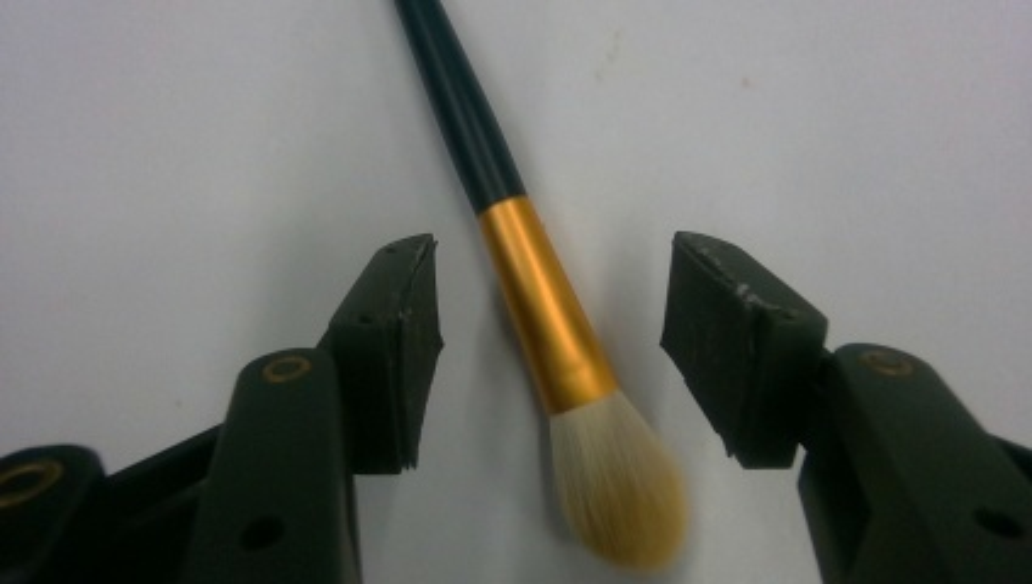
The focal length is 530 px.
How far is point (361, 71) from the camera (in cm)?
12.8
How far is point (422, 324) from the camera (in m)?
0.088
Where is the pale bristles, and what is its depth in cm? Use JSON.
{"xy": [617, 495], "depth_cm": 10.3}
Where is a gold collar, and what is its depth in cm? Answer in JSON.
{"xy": [543, 302], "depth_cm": 11.1}
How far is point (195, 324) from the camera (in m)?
0.120
